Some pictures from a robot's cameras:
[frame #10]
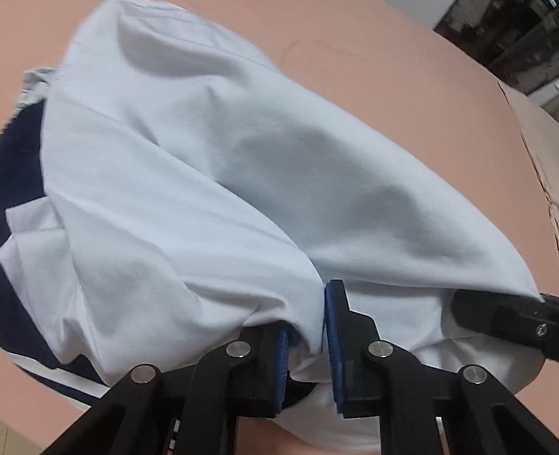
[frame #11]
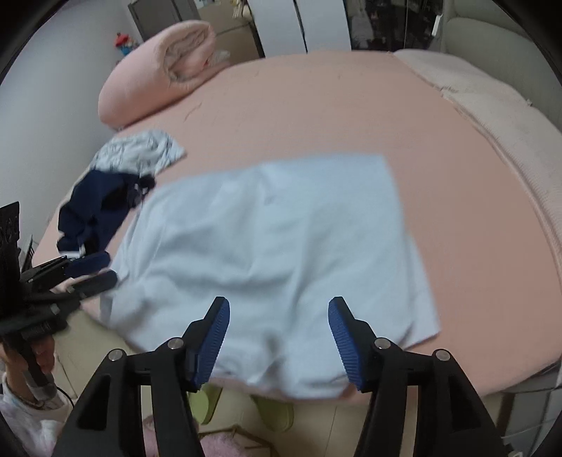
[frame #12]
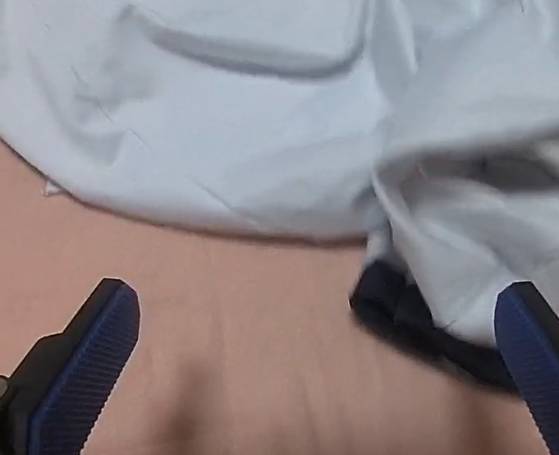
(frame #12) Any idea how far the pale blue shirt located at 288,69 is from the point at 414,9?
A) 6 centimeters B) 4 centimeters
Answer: A
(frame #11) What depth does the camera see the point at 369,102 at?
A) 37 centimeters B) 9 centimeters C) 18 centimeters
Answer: A
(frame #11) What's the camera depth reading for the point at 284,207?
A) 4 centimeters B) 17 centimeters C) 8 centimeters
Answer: B
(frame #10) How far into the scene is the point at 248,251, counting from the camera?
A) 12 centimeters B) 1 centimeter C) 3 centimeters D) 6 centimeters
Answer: A
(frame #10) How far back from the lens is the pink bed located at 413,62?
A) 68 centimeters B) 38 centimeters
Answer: A
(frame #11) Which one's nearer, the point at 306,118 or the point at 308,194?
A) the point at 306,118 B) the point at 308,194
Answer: B
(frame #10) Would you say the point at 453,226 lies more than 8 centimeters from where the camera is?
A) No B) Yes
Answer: B
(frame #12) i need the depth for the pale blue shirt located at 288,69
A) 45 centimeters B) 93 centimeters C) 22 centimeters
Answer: C
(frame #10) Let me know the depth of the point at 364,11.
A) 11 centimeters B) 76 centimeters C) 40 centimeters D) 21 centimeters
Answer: B
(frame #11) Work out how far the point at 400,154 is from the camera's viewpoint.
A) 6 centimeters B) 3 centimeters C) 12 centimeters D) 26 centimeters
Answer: D
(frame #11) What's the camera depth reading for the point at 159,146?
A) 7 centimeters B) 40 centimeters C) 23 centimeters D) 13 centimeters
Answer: B
